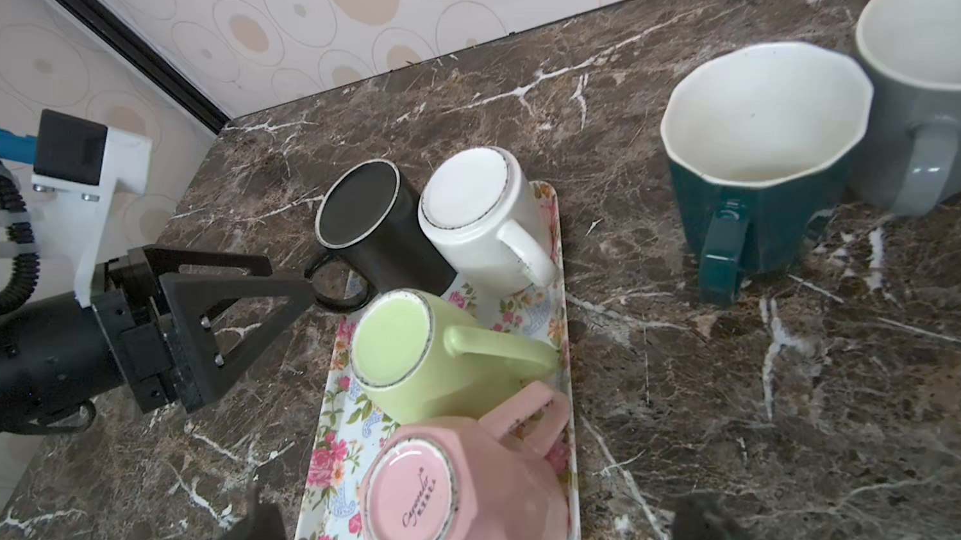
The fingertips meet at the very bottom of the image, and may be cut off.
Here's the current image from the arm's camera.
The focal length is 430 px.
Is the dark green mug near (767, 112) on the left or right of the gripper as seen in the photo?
right
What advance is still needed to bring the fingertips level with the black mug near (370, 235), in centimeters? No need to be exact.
22
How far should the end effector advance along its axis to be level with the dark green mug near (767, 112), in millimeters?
192
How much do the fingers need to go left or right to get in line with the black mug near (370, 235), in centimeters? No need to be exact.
8 to the left
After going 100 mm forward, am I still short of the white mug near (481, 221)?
Yes.
